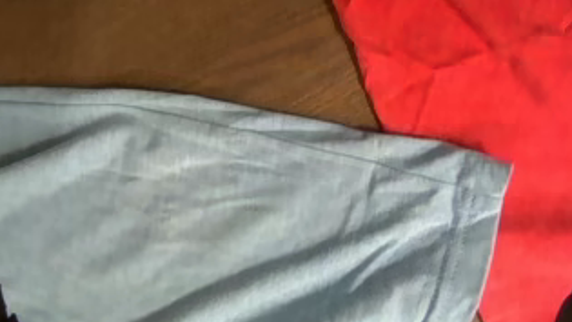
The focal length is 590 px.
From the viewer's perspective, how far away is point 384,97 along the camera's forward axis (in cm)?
30.2

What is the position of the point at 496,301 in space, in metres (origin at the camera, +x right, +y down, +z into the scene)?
(0.109, 0.071, 0.312)

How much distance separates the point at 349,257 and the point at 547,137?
4.63 inches

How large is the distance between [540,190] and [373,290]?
9.9 cm

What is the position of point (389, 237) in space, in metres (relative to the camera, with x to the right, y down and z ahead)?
(0.054, 0.039, 0.311)

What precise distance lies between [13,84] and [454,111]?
0.237 m

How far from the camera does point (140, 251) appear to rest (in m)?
0.322

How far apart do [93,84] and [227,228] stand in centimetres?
10.6

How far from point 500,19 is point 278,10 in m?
0.112

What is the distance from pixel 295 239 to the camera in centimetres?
31.5

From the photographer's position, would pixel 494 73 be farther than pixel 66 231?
No

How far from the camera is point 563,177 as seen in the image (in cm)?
30.0

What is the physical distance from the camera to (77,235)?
0.324 meters

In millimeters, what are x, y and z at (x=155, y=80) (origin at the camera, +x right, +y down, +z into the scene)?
(-70, -43, 312)

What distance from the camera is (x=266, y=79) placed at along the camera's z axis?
308 millimetres

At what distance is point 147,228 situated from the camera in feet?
1.051

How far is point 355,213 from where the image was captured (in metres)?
0.312

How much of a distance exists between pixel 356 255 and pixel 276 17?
0.131 metres

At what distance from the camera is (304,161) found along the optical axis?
31.1 centimetres

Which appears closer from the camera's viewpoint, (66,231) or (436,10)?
(436,10)
